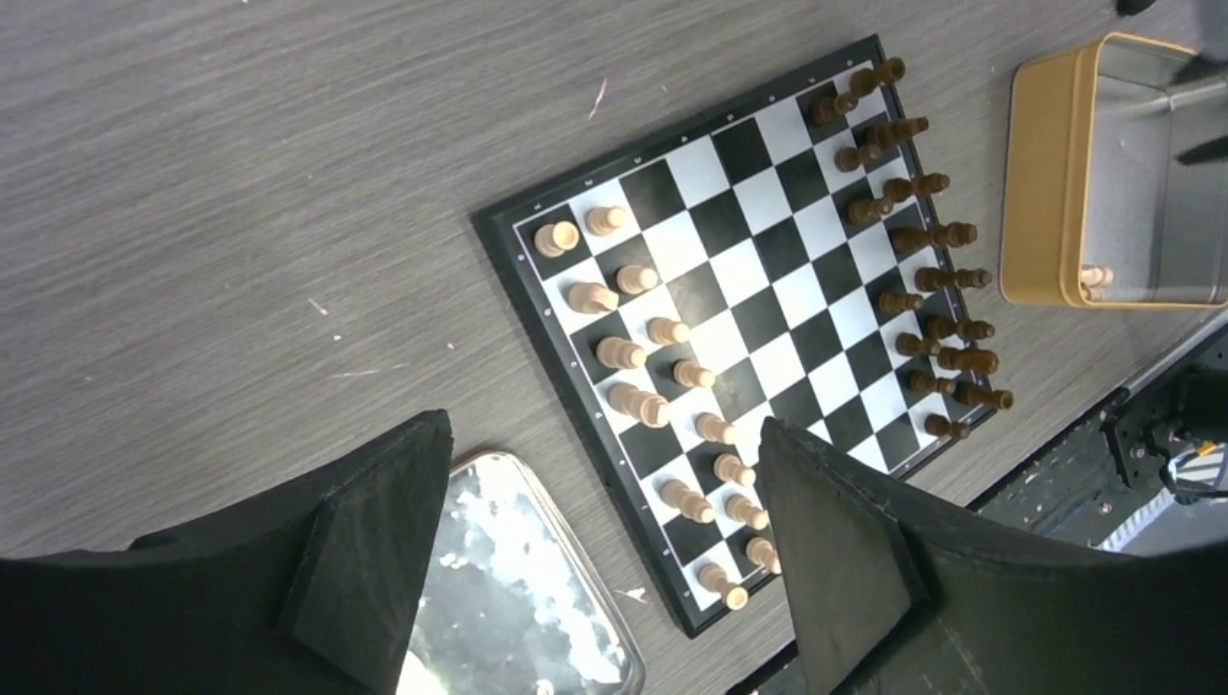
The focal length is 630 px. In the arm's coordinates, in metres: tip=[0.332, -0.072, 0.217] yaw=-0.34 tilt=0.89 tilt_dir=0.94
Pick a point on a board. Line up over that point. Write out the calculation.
Board: pixel (753, 290)
Going straight down, the gripper lands at: (482, 370)
Error right in the picture ≈ 0.160 m
Error up in the picture ≈ 0.046 m
Picture right, in the arm's axes = (cos(yaw), sin(yaw)) = (cos(-0.34), sin(-0.34)) = (0.943, -0.333)
Picture up, in the arm's axes = (-sin(yaw), cos(yaw)) = (0.333, 0.943)
Move = error right × picture right + error up × picture up = 0.160 × (0.943, -0.333) + 0.046 × (0.333, 0.943) = (0.166, -0.010) m
Target = tip + move = (0.332, -0.072) + (0.166, -0.010) = (0.498, -0.082) m
Distance to move = √(0.166² + (-0.010)²) = 0.166 m
Already lined up (within 0.02 m)? 0.166 ≥ 0.02, so no
